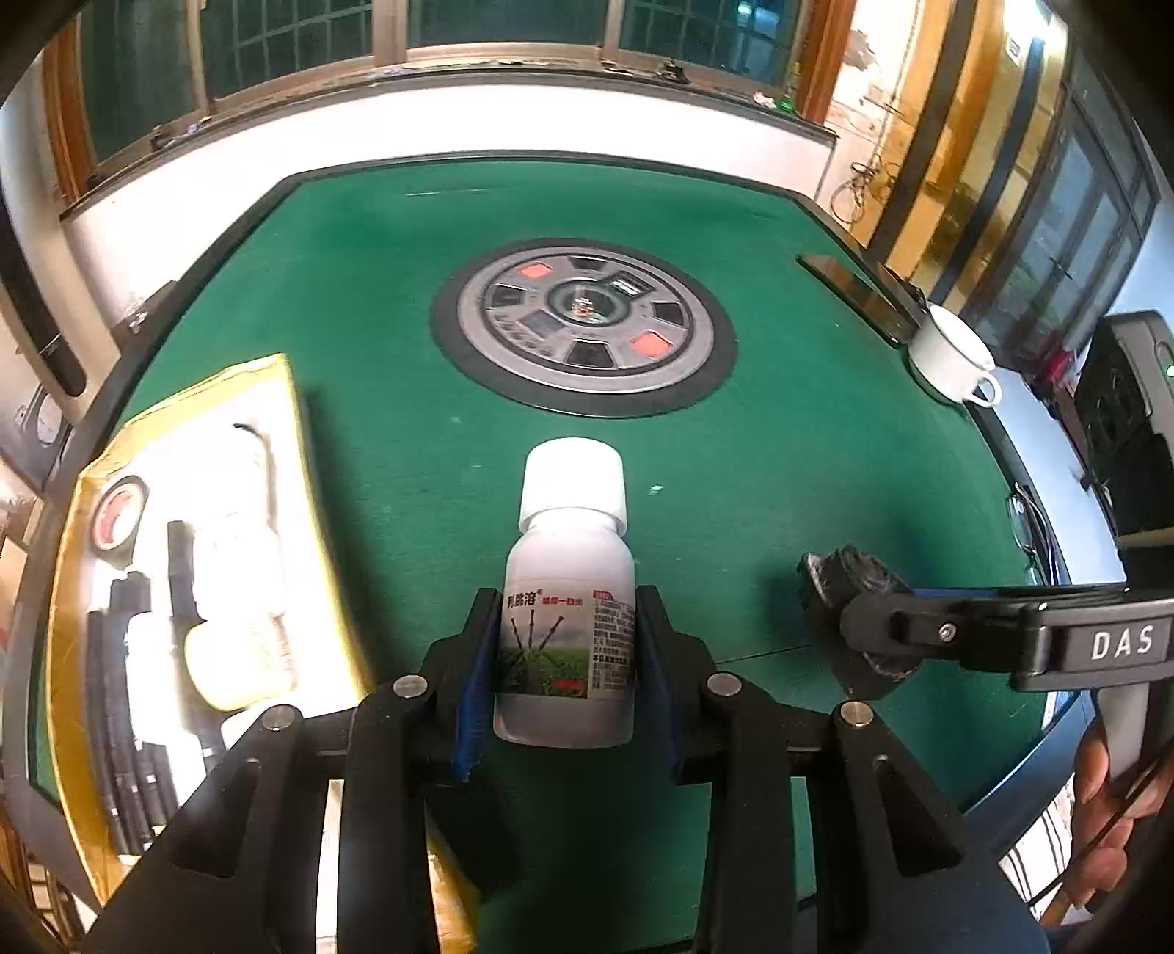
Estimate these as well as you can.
### nearer the camera? the yellow box or the green felt table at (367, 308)
The yellow box.

### More than 0.56 inches wide: is that true of the white-capped bottle?
Yes.

